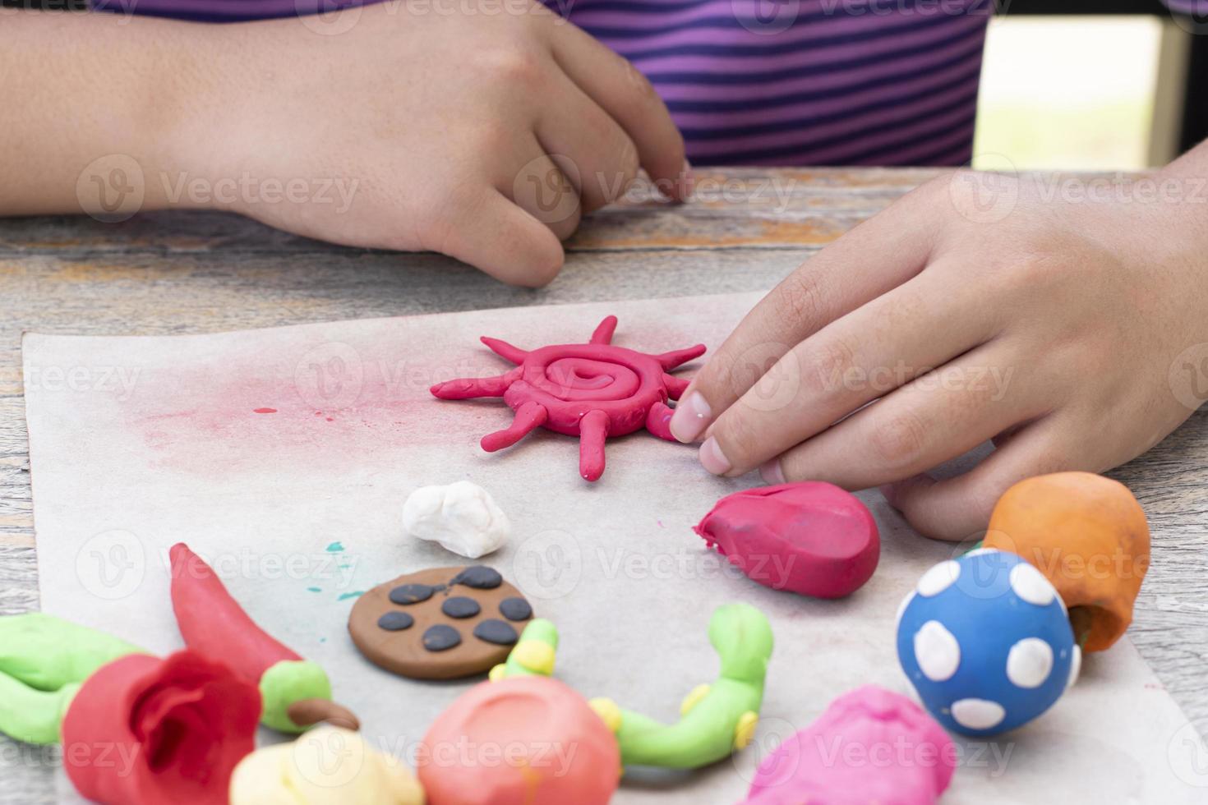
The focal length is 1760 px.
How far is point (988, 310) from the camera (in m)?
0.38
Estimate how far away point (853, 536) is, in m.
0.35
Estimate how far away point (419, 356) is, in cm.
45.3
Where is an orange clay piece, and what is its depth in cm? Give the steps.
Pixel: (1079, 545)
Edges: (1030, 478), (1131, 622)
Size in the image = √((1131 - 1030)² + (622 - 478)²) = 176 px
True size ≈ 3.3 cm
Distance = focal length × true size / size in the image = 1760 × 3.3 / 176 = 33.0 cm
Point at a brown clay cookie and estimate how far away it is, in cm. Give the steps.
Pixel: (440, 623)
Edges: (348, 630), (532, 614)
Size in the image = √((532 - 348)² + (630 - 614)²) = 185 px
True size ≈ 3.5 cm
Distance = focal length × true size / size in the image = 1760 × 3.5 / 185 = 33.3 cm
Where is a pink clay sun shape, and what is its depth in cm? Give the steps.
Pixel: (578, 391)
Edges: (436, 396), (685, 386)
Size in the image = √((685 - 436)² + (396 - 386)²) = 249 px
True size ≈ 6.0 cm
Distance = focal length × true size / size in the image = 1760 × 6.0 / 249 = 42.4 cm
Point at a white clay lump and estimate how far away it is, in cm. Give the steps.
Pixel: (457, 518)
Edges: (403, 504), (510, 532)
Size in the image = √((510 - 403)² + (532 - 504)²) = 111 px
True size ≈ 2.2 cm
Distance = focal length × true size / size in the image = 1760 × 2.2 / 111 = 34.9 cm
